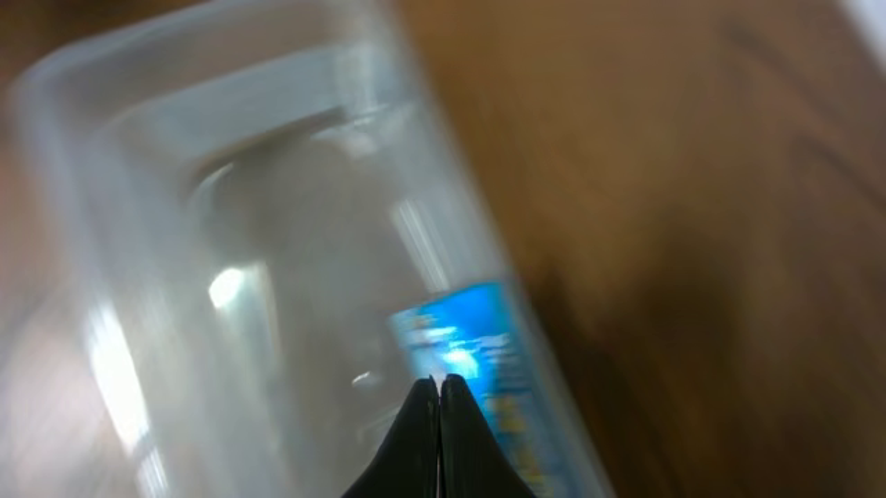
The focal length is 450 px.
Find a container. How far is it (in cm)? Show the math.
Pixel: (256, 181)
Endpoints: (91, 365), (484, 213)
Span in the image = sqrt((484 - 91)^2 + (365 - 213)^2) = 421 px
Physical span: about 22.7 cm
Distance from the camera = focal length * physical span / span in the image = 450 * 22.7 / 421 = 24.3 cm
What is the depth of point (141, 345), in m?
0.237
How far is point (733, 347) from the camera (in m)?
0.277
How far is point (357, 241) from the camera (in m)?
0.259
